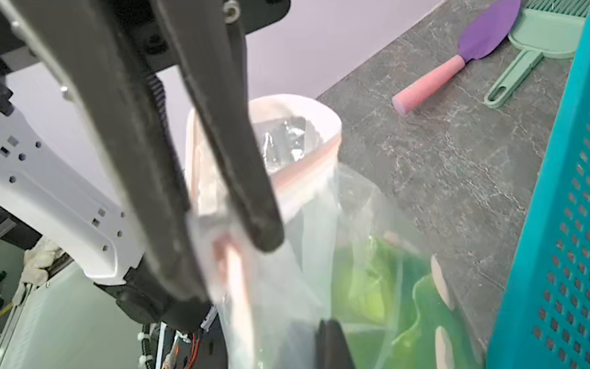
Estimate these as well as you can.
How far into the scene is the point at (402, 34), counting from the camera?
A. 70.4 centimetres B. 47.4 centimetres
A
Identify whichever of the point at (565, 165) and the point at (378, 157) lies farther from the camera.
A. the point at (378, 157) B. the point at (565, 165)
A
Say the depth of the point at (579, 112).
A. 20.1 centimetres B. 30.2 centimetres C. 45.2 centimetres D. 67.8 centimetres
B
What is the depth value of the point at (515, 326)?
A. 26.4 centimetres B. 50.7 centimetres C. 13.7 centimetres
A
How far back from the lens is the point at (131, 297)?
A. 35.6 centimetres B. 51.7 centimetres
B
